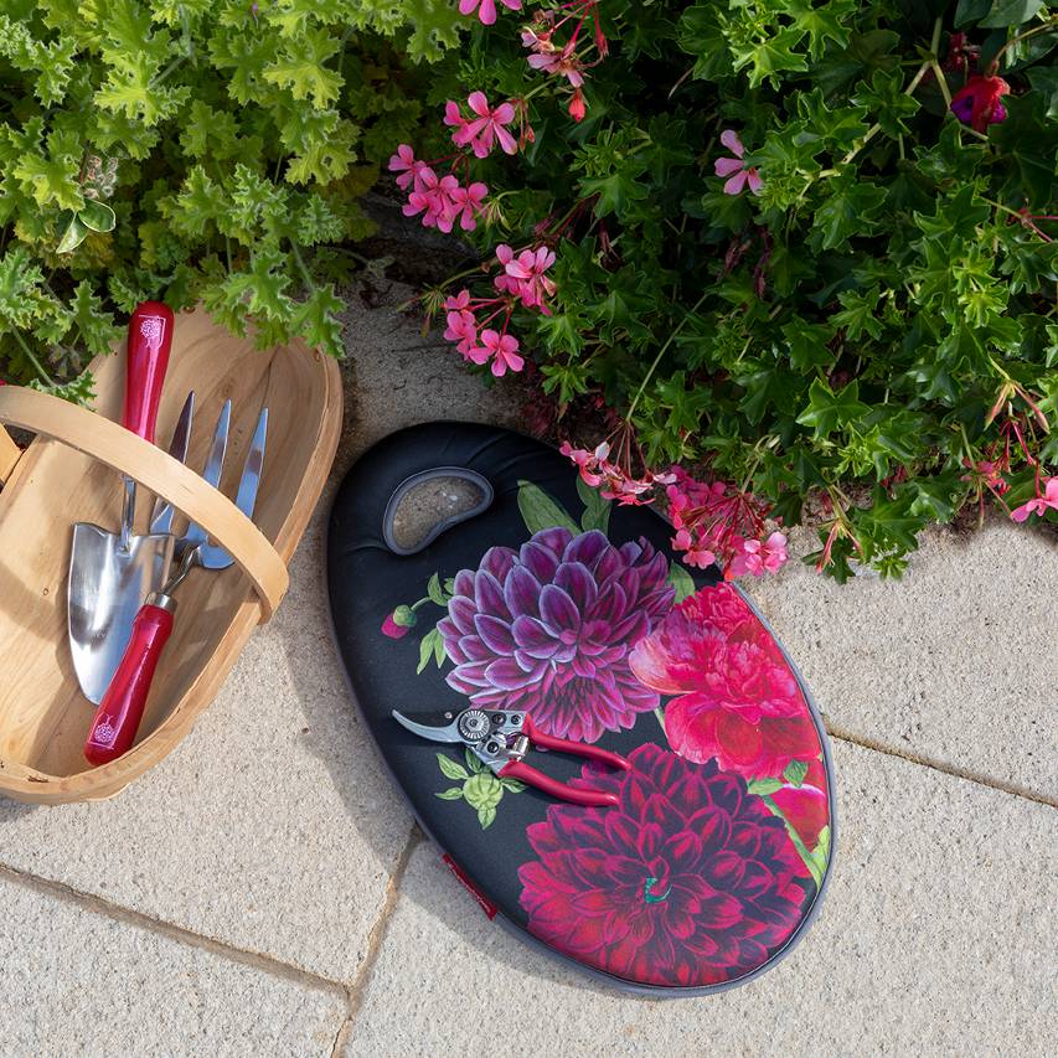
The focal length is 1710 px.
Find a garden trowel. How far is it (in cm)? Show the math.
Location: (123, 551)
Edges: (89, 700), (156, 302)
Span in pixels = sqrt((156 - 89)**2 + (700 - 302)**2) = 404 px
Real span ~ 28.5 cm
Depth = focal length * real span / span in pixels = 1710 * 28.5 / 404 = 120.6 cm
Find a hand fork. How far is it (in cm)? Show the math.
Location: (163, 602)
Edges: (96, 762), (267, 408)
Span in pixels = sqrt((267 - 96)**2 + (762 - 408)**2) = 393 px
Real span ~ 26.9 cm
Depth = focal length * real span / span in pixels = 1710 * 26.9 / 393 = 117.0 cm
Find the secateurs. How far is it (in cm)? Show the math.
Location: (512, 748)
Edges: (393, 711), (617, 798)
Span in pixels = sqrt((617 - 393)**2 + (798 - 711)**2) = 240 px
Real span ~ 17.1 cm
Depth = focal length * real span / span in pixels = 1710 * 17.1 / 240 = 121.8 cm
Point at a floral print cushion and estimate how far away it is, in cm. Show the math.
Location: (602, 686)
Edges: (373, 453), (780, 954)
Span in pixels = sqrt((780 - 373)**2 + (954 - 453)**2) = 645 px
Real span ~ 46.9 cm
Depth = focal length * real span / span in pixels = 1710 * 46.9 / 645 = 124.3 cm
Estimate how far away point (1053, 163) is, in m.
0.968
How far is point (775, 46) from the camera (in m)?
0.941
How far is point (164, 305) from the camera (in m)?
1.220
